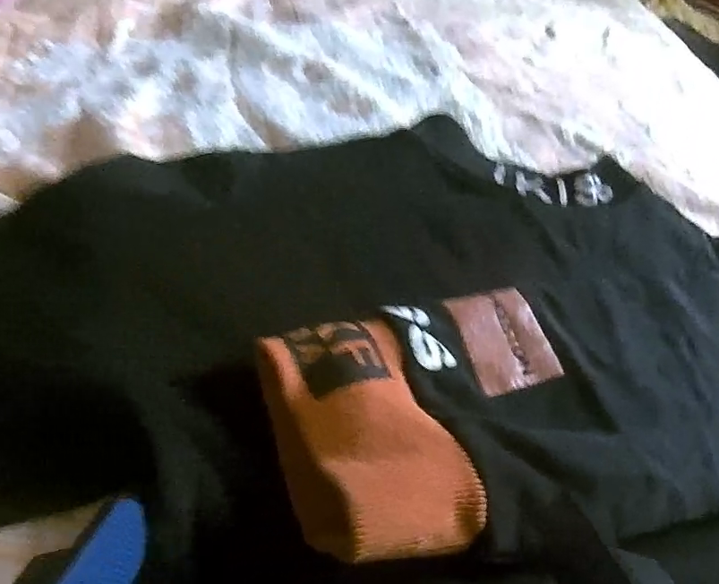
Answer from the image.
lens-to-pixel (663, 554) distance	7 inches
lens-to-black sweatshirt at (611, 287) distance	11 inches
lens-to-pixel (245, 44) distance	15 inches
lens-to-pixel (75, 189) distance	9 inches
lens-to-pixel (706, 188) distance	16 inches
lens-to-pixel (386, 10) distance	19 inches
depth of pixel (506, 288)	10 inches
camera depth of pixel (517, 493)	6 inches
